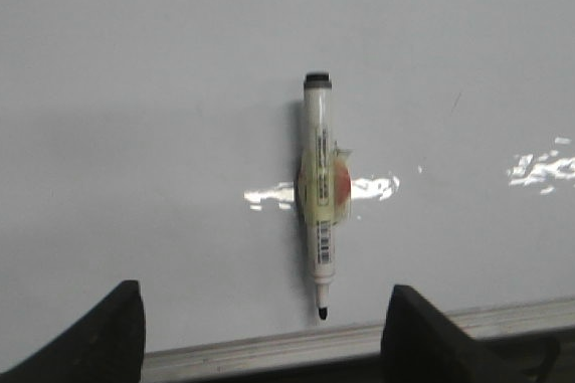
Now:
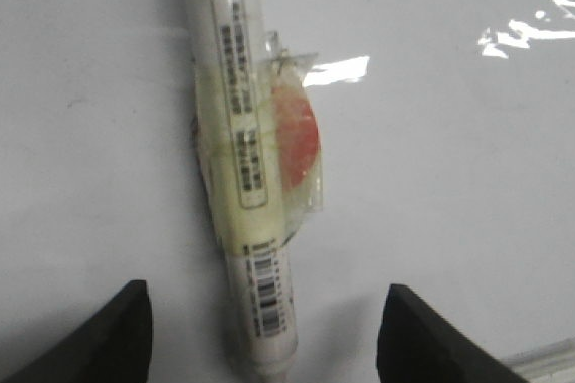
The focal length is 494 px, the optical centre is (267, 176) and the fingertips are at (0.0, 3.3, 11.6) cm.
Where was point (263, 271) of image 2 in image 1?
[324, 233]
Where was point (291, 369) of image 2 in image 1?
[331, 284]
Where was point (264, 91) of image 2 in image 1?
[331, 161]
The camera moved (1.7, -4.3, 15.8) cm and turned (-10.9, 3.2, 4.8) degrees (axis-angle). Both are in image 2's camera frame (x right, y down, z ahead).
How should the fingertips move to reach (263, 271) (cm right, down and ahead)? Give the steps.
Same point in image 1: (324, 233)
Lens distortion: small
Corrected for the turn = (324, 233) rotated by (10.9, -3.2, -4.8) degrees = (297, 135)
Shift in y = 135 - 271 = -136 px
Pixels from centre = 135 - 176 = -41 px
Depth = (focal length * move down - pixels from centre * move ahead) / shift = (494 * (-4.3) - (-41) * 15.8) / (-136) = (-2124.2 - (-647.8)) / (-136) = -1476.4 / (-136) = 10.9 cm
Right of the camera = (x - centre x) * depth / focal length = (263 - 267) * 10.9 / 494 = -0.1 cm
Down from the camera = (y - centre y) * depth / focal length = (271 - 176) * 10.9 / 494 = 2.1 cm
Offset = (right, down, depth) - fingertips = (-0.1, 2.1, 10.9) - (0.0, 3.3, 11.6) = (-0.1, -1.2, -0.7) cm
Would the fingertips close on that exact spot? maybe
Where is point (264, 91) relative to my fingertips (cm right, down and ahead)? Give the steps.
Same point in image 1: (331, 161)
Lens distortion: small
Corrected for the turn = (331, 161) rotated by (10.9, -3.2, -4.8) degrees = (299, 61)
Shift in x = 299 - 264 = 35 px
Pixels from centre = 299 - 267 = 32 px
Depth = (focal length * move right - pixels from centre * move ahead) / shift = (494 * 1.7 - 32 * 15.8) / 35 = (839.8 - 505.6) / 35 = 334.2 / 35 = 9.5 cm
Right of the camera = (x - centre x) * depth / focal length = (264 - 267) * 9.5 / 494 = -0.1 cm
Down from the camera = (y - centre y) * depth / focal length = (91 - 176) * 9.5 / 494 = -1.6 cm
Offset = (right, down, depth) - fingertips = (-0.1, -1.6, 9.5) - (0.0, 3.3, 11.6) = (-0.1, -4.9, -2.1) cm
Would the fingertips close on that exact spot? no
